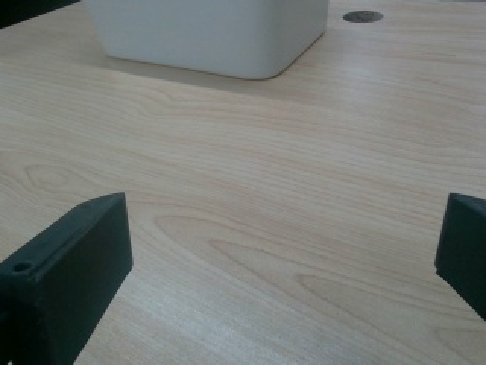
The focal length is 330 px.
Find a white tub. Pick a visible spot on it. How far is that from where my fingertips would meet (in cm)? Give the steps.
Where the fingertips would meet: pixel (279, 201), depth ≈ 11.2 cm
White tub: pixel (240, 38), depth ≈ 28.5 cm
Ahead = object depth - fingertip depth = 28.5 - 11.2 = 17.3 cm
Right of the fingertips ≈ -1.9 cm
Down from the fingertips ≈ -13.0 cm
Distance = √(ahead² + right² + down²) = √(17.3² + (-1.9)² + (-13.0)²) = 21.7 cm
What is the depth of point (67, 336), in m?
0.065
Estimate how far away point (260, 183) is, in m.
0.205
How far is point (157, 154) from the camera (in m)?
0.238
